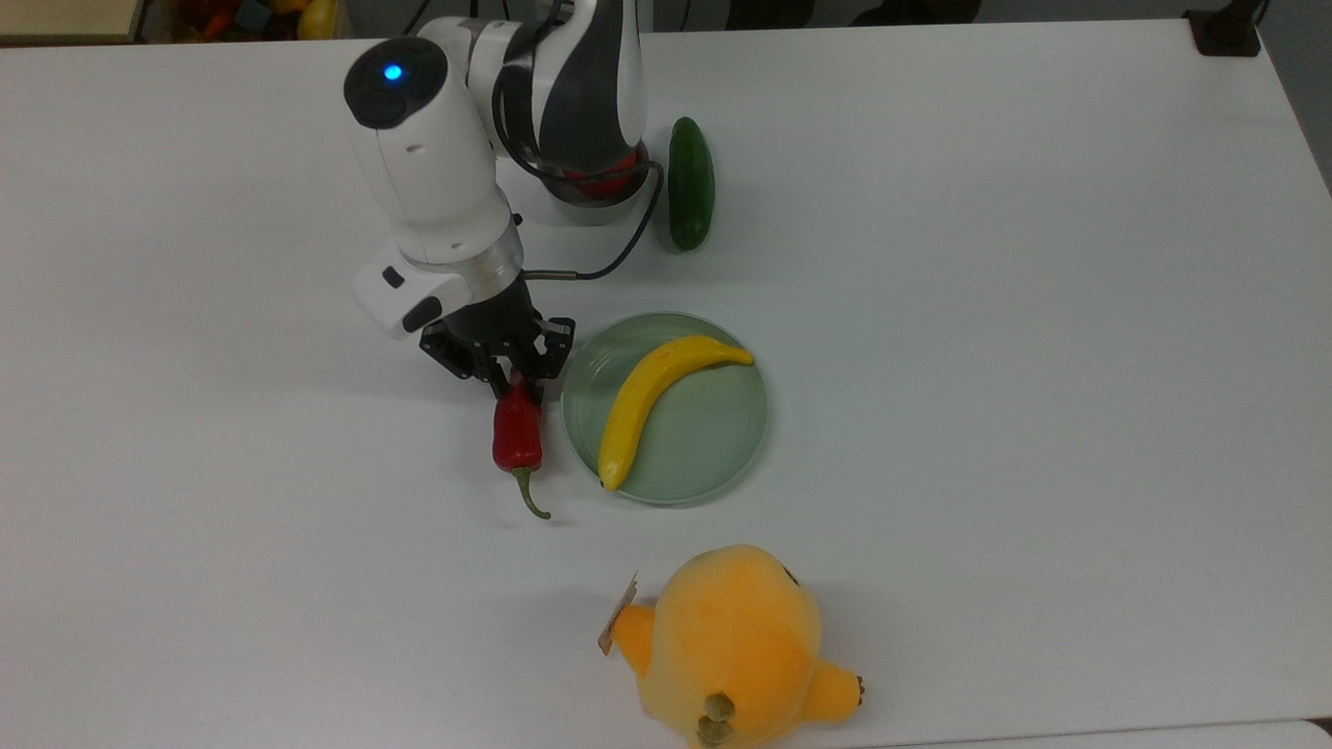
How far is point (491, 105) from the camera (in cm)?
64.8
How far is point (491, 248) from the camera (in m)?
0.672
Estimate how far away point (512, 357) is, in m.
0.799
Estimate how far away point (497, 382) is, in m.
0.849
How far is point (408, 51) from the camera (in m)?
0.591
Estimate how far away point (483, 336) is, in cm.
74.4
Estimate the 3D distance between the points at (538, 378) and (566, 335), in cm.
7.1
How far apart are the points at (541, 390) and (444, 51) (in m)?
0.345
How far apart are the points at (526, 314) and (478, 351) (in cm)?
6.3
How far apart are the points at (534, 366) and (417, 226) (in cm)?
21.8
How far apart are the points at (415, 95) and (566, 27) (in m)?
0.128
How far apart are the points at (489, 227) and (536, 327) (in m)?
0.133
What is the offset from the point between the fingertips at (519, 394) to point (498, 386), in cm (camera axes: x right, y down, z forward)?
-1.6, -0.8, -2.1
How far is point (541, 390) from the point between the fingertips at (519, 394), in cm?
3.1
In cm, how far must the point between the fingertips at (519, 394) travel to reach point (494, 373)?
4.2
